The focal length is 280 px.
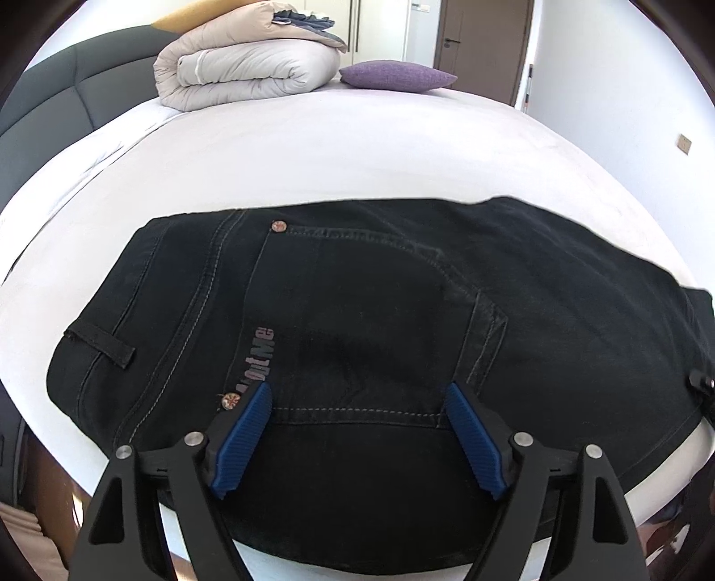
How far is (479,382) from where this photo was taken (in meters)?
0.125

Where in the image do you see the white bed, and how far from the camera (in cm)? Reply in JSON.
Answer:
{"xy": [312, 152], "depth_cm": 31.9}

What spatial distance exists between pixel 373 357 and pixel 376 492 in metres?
0.063

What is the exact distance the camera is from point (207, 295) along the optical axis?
0.143m

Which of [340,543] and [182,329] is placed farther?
[182,329]

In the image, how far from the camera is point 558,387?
0.388 feet

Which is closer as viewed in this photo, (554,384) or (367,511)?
(367,511)

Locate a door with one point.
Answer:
(483, 40)

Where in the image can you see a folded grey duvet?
[250,71]

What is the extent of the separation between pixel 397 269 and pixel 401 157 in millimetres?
234

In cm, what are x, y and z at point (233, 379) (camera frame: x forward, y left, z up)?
(12.0, 6.0, -3.4)

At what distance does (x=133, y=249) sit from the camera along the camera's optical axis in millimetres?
162

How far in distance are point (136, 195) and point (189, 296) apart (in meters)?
0.296

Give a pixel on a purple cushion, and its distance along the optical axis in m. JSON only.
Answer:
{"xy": [398, 73], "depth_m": 0.683}

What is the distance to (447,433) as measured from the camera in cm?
10.9

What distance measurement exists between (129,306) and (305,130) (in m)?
0.397

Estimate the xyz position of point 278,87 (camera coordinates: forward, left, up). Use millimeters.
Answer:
(622, 249, 690)

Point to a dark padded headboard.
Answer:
(49,103)

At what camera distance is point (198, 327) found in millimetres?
132

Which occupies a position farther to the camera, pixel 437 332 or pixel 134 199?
pixel 134 199

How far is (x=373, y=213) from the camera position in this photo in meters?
0.189

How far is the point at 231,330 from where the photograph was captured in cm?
13.4
